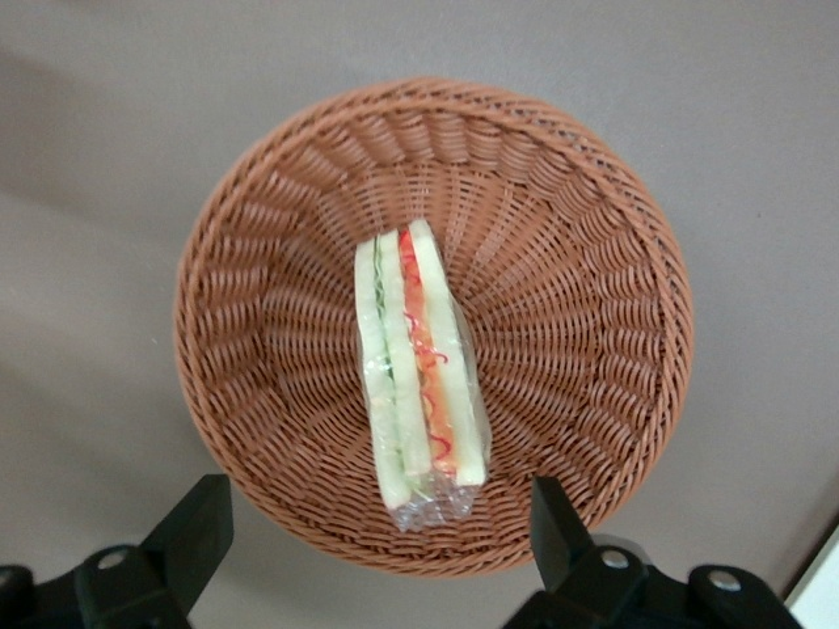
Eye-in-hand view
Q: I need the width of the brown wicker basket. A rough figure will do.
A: That'd be about 29 cm.
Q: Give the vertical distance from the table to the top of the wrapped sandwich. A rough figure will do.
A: It reaches 13 cm.
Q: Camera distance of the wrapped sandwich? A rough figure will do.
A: 23 cm, roughly.
